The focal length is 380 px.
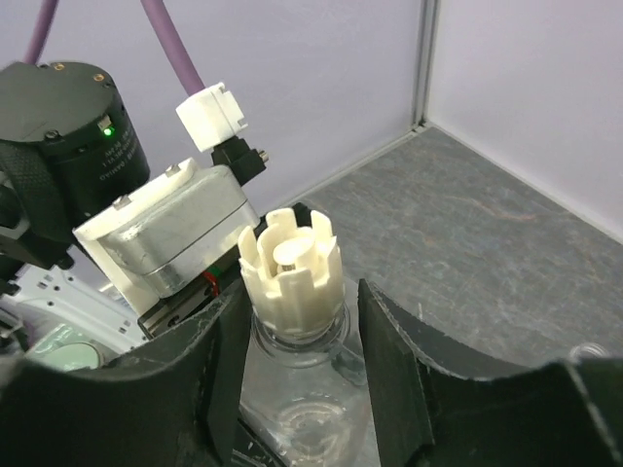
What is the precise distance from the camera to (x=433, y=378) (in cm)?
6.1

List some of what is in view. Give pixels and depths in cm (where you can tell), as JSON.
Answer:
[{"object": "clear bottle", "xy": [292, 417]}, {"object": "notched cream cap", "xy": [290, 267], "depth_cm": 11.0}]

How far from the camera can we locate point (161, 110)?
636 millimetres

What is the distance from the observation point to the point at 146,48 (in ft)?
1.86

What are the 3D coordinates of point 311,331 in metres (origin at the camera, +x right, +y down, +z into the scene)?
(0.000, 0.031, 0.120)

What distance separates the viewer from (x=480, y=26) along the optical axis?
0.74 metres

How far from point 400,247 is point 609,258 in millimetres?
367

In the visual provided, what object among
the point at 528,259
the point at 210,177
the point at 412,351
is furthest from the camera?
the point at 528,259

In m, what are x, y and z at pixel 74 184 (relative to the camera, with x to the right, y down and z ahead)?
(-0.111, -0.024, 0.178)

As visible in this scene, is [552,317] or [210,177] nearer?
[210,177]

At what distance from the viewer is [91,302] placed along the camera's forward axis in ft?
1.52

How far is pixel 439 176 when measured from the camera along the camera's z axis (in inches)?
33.57

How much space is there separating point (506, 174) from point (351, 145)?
0.36 metres

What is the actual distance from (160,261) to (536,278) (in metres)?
0.72

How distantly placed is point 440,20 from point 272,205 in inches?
21.73

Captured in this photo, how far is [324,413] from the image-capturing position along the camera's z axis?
0.445ft

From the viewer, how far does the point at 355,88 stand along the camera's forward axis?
2.764 feet

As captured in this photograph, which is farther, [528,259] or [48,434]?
[528,259]
